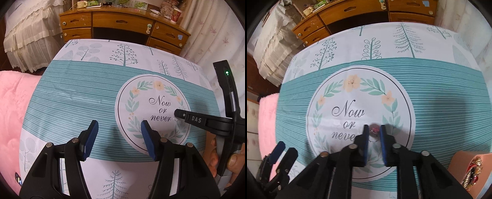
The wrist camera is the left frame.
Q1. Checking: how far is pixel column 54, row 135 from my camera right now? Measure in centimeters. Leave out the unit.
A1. 14.2

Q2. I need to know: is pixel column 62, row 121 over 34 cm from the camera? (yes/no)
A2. No.

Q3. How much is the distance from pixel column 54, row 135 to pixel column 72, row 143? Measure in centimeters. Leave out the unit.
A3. 12.3

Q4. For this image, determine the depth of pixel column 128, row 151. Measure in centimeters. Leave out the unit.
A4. 14.9

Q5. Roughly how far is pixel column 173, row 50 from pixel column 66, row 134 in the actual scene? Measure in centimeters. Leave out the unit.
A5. 95.0

